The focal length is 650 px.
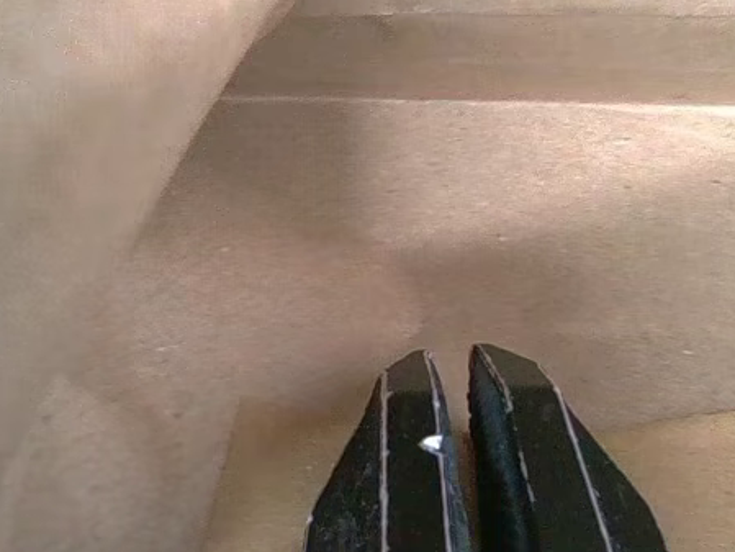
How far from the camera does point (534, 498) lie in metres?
0.07

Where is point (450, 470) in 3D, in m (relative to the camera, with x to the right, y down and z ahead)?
(0.009, 0.021, 0.068)

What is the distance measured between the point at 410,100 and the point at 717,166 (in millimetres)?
65

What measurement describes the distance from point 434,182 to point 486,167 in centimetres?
1.1

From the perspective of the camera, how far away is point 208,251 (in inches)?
4.65

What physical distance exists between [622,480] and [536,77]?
0.303ft

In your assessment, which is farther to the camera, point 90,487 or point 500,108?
point 500,108

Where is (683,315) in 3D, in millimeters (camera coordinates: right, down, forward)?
(56, 7, 111)

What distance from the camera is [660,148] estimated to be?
0.13 metres

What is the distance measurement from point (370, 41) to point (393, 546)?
0.332 feet

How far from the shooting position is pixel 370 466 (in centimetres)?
6.9

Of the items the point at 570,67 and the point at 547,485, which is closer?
the point at 547,485

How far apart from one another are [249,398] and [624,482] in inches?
2.27

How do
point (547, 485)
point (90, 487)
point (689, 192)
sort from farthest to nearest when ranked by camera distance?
point (689, 192) → point (90, 487) → point (547, 485)

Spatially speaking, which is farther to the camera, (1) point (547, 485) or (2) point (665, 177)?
(2) point (665, 177)

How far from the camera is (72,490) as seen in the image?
0.09 m

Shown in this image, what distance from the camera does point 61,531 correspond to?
0.09 m

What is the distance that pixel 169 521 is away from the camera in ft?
0.29

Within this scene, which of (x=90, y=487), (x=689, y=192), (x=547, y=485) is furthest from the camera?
(x=689, y=192)

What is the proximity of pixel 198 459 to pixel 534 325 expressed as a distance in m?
0.06

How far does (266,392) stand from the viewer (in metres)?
0.10

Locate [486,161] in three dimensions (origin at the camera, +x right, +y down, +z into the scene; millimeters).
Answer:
(24, -23, 131)

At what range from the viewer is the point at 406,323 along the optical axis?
11.1cm
